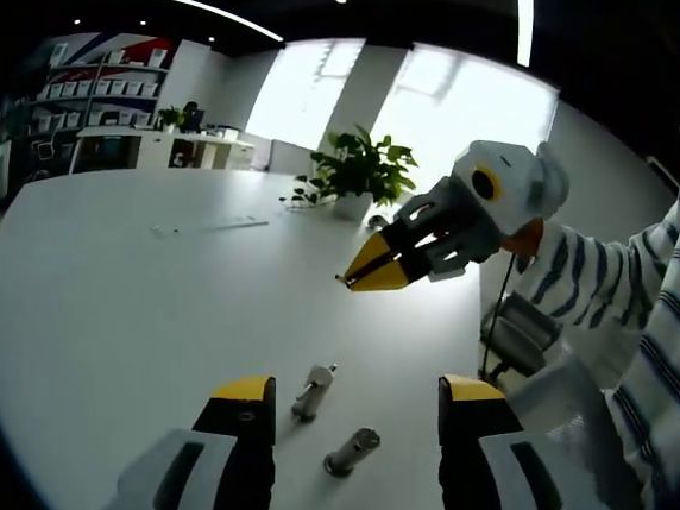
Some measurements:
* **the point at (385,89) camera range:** 2.40 meters
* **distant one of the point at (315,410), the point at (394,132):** the point at (394,132)
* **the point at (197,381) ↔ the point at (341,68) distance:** 3.64 meters
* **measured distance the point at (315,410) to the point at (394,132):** 2.80 meters
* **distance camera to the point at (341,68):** 2.71 meters
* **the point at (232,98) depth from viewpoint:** 3.78 meters
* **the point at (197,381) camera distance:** 0.19 meters
